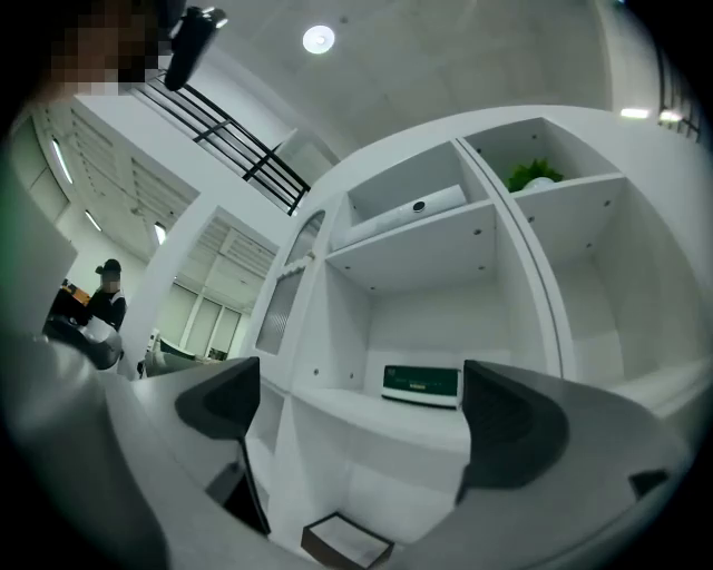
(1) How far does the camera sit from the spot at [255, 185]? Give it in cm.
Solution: around 189.8cm
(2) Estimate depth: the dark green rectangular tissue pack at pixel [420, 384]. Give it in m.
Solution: around 0.284m
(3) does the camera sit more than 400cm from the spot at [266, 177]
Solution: nope
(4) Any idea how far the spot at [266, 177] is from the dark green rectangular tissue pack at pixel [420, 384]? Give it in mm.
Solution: around 2748mm
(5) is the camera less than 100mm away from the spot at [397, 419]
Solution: nope
